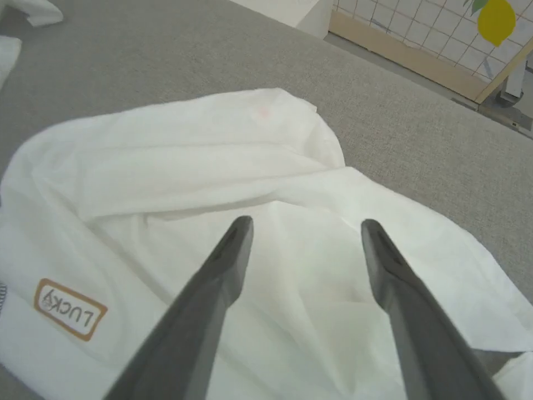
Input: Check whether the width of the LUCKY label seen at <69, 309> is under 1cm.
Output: No.
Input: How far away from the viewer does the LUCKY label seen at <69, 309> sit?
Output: 165mm.
